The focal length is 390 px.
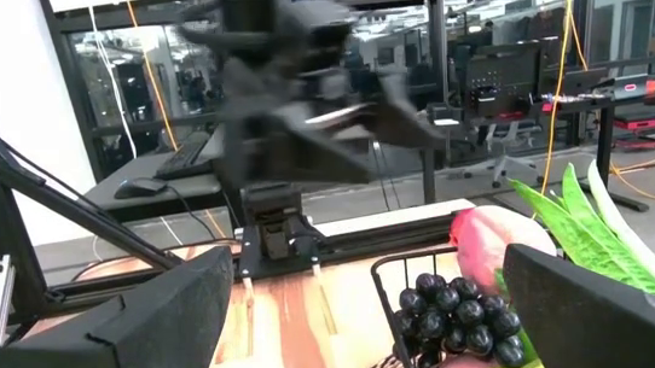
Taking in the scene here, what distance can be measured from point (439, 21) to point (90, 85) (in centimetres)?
302.6

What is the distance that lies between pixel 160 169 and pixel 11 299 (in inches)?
21.53

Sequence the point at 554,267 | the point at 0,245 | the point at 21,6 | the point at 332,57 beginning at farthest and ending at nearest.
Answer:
the point at 21,6, the point at 0,245, the point at 332,57, the point at 554,267

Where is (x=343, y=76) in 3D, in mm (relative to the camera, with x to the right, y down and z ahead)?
(14, -89, 326)

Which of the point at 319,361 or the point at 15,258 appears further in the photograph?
the point at 15,258

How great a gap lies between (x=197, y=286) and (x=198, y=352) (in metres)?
0.01

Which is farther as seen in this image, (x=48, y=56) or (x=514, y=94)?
(x=48, y=56)

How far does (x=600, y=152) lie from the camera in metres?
2.75

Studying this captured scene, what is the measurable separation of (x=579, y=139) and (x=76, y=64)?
4.44 m

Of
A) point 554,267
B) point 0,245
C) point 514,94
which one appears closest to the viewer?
point 554,267

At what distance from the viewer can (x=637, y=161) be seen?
11.063 ft

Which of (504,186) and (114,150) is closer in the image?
(504,186)

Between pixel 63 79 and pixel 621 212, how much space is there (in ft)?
14.05

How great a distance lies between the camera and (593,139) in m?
3.55

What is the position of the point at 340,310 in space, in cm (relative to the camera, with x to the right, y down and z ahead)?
(1.7, 16.1, 49.2)

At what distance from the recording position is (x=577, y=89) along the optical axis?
2406 mm

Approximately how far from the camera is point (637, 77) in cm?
230.4

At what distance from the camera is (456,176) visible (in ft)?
11.43

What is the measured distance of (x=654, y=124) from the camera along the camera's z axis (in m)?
3.54

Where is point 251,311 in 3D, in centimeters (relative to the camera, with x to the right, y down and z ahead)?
(-9.9, 16.9, 51.3)

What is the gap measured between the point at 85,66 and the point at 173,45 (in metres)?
0.75

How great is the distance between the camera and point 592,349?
7.3 cm

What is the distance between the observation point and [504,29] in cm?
352.5
